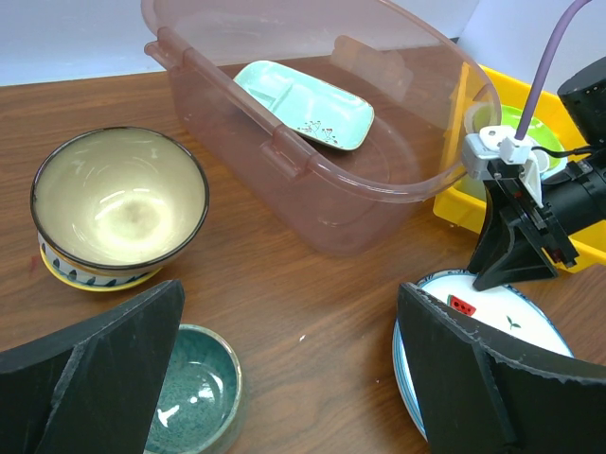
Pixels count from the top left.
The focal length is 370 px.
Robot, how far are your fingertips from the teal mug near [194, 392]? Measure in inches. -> 9.1 inches
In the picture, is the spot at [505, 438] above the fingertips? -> no
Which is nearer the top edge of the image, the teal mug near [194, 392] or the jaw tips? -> the jaw tips
